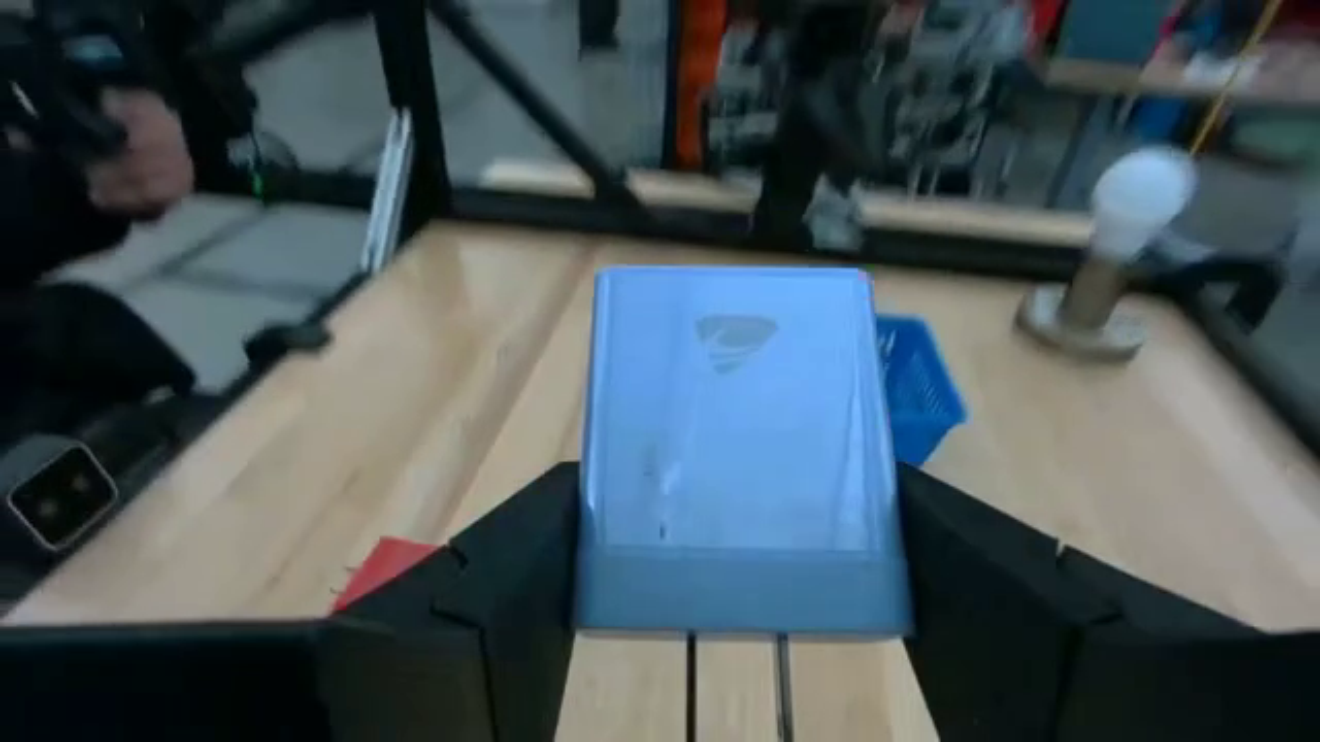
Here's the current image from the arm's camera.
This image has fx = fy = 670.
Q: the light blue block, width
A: 4.4cm
